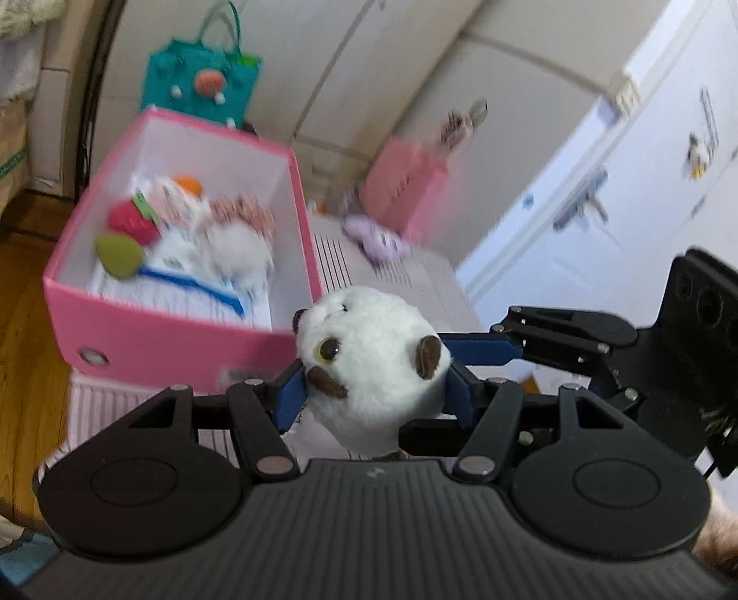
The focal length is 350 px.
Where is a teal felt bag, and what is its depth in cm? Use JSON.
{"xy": [183, 63], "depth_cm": 60.4}
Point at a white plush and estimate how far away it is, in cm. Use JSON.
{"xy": [377, 330], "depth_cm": 13.1}
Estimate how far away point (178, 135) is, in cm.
34.1
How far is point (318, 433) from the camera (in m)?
0.299
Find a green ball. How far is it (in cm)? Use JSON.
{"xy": [121, 255], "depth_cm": 25.5}
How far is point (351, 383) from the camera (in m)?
0.125
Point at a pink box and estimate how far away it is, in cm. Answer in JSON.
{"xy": [127, 342], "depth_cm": 17.9}
